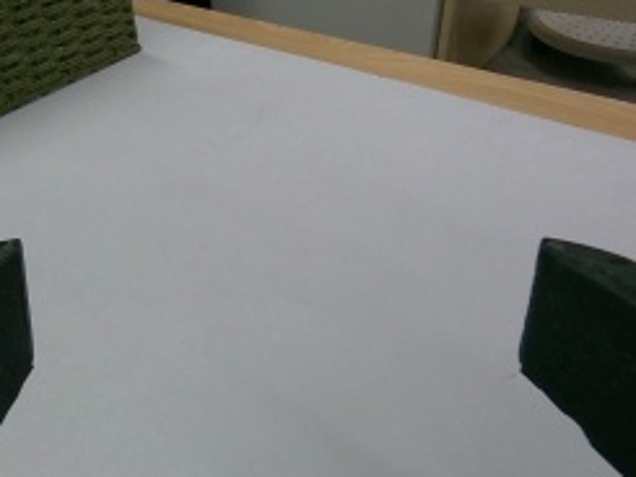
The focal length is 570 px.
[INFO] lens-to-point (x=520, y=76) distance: 1812 mm
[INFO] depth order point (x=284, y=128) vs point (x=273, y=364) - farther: Point (x=284, y=128)
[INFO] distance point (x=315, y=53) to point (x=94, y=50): 210 mm
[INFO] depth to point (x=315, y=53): 552 mm
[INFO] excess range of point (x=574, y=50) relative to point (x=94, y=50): 1282 mm
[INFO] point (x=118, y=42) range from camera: 493 mm
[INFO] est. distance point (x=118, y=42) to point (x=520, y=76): 1565 mm
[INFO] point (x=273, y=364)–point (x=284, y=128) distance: 208 mm
